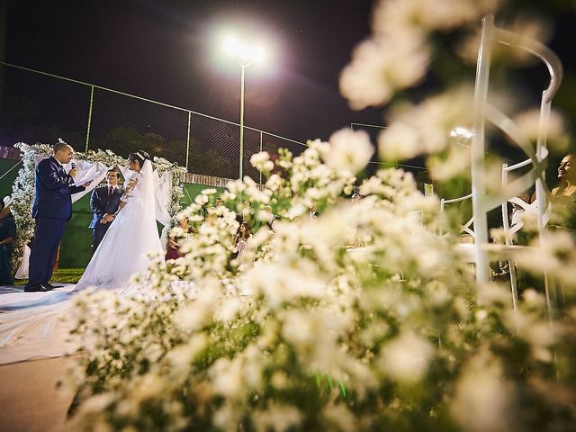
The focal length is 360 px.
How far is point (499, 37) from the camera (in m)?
1.344
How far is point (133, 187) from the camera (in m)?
4.308
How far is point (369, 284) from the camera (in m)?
1.227
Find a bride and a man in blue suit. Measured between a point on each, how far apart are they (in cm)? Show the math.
Bride: pixel (128, 231), depth: about 401.4 cm
Man in blue suit: pixel (51, 214), depth: about 366.1 cm
Difference in the image plane: about 64.9 cm
Depth difference = 401.4 - 366.1 = 35.3 cm
Distance = sqrt(difference in the image plane^2 + depth difference^2) = sqrt(64.9^2 + 35.3^2) = 73.9 cm
